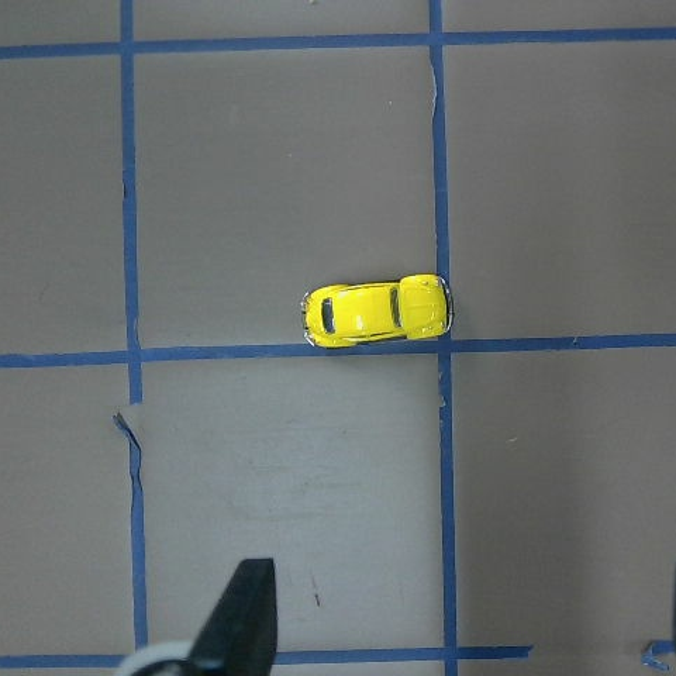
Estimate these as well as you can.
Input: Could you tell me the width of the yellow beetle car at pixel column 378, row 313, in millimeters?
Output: Something like 43 mm.
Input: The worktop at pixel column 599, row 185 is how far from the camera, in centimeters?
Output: Roughly 50.6 cm.
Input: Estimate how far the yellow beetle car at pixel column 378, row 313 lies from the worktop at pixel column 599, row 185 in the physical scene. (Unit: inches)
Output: Roughly 7.9 in in a straight line.
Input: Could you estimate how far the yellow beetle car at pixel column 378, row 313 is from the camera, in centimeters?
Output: 46.8 cm or so.
